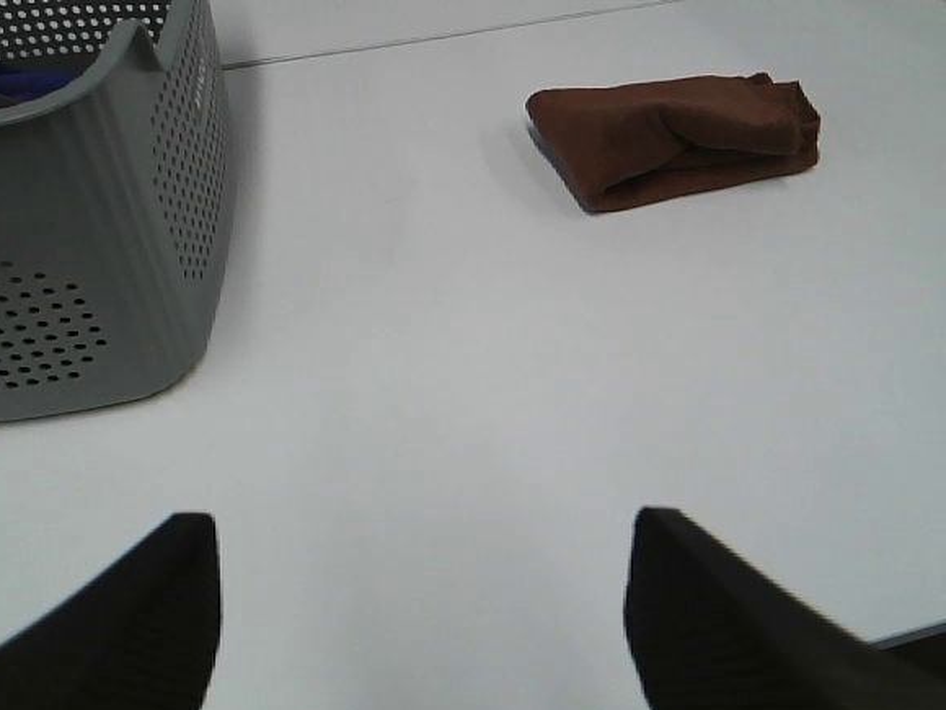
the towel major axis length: 18.8 cm.
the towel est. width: 8.5 cm.
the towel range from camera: 53.8 cm.
